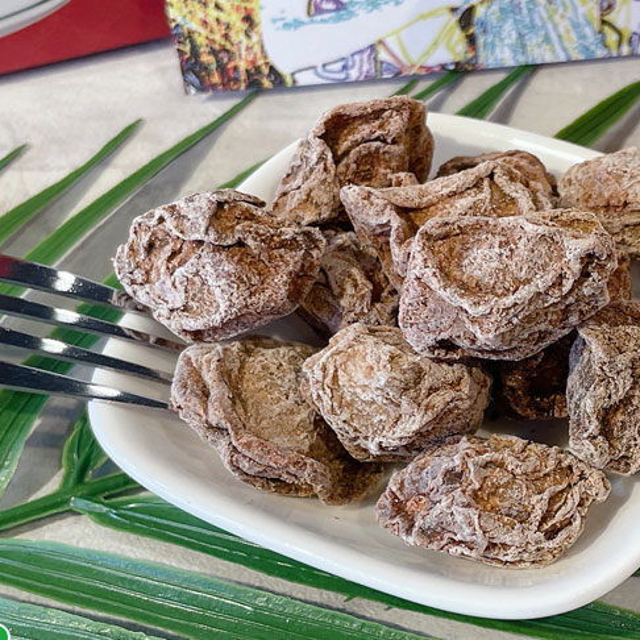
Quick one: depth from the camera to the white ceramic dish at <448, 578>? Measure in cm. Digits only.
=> 24.1
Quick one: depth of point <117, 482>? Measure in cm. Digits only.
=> 29.2
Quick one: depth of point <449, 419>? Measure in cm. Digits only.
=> 24.7
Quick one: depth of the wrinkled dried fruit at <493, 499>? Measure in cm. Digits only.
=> 23.9
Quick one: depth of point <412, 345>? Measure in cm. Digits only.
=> 24.5
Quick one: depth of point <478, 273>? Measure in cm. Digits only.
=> 23.6
